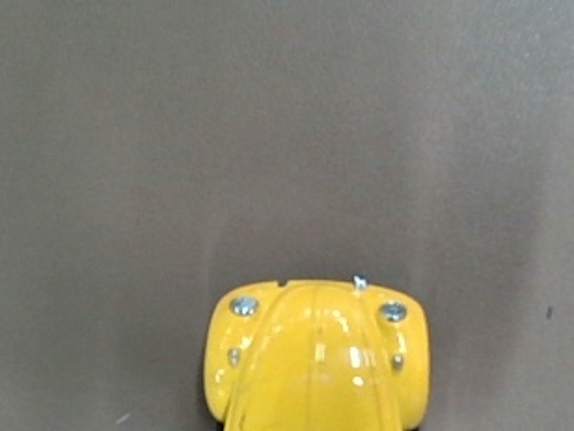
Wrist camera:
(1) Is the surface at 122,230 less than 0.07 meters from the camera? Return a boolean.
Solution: false
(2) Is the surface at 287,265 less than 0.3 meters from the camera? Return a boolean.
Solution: true
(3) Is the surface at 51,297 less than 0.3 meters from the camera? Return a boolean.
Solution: true
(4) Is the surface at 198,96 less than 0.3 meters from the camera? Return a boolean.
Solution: true
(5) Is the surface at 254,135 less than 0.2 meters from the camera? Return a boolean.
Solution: true
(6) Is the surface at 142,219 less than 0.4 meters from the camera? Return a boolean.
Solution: true
